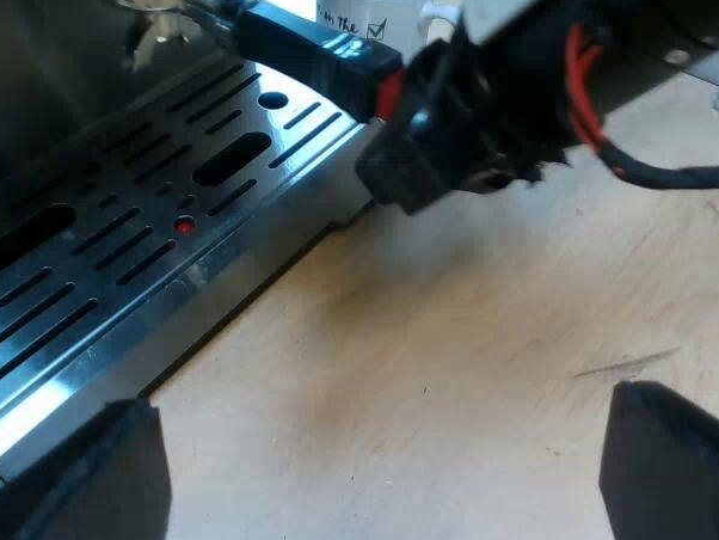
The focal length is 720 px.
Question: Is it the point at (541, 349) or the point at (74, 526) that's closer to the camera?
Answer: The point at (74, 526)

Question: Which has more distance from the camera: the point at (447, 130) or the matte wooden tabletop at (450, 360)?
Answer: The matte wooden tabletop at (450, 360)

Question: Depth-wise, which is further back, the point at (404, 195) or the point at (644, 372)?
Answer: The point at (644, 372)

